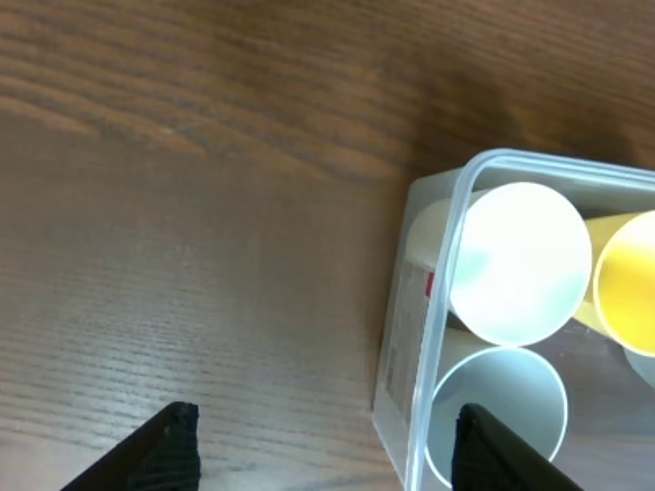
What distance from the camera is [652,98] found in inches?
14.05

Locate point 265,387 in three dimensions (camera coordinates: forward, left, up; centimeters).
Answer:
(32.4, 3.8, -8.7)

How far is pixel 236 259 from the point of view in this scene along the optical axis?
31.3 centimetres

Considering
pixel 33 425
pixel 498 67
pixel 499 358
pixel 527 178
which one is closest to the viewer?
pixel 527 178

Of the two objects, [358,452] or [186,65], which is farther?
[358,452]

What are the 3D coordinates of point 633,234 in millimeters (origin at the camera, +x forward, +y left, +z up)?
(280, -161, 6)

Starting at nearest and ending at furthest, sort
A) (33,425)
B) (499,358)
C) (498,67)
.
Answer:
(499,358) → (33,425) → (498,67)

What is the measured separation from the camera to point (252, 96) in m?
0.30

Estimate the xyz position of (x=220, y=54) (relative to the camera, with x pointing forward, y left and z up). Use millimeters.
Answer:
(298, 61, 108)

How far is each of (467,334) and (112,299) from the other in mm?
197

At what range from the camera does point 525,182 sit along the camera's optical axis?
24.6 cm

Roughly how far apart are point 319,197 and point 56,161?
149mm

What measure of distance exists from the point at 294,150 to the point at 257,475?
0.20 m

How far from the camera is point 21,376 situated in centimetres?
29.5

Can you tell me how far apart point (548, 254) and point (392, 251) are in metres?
0.10

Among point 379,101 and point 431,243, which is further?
point 379,101

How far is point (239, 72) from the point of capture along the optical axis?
302mm

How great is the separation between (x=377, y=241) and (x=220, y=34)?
152 millimetres

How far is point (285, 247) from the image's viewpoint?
1.043 feet

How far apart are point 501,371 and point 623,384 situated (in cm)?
14.6

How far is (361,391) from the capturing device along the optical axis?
337mm

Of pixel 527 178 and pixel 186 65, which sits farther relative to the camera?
pixel 186 65

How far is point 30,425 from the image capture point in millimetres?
298
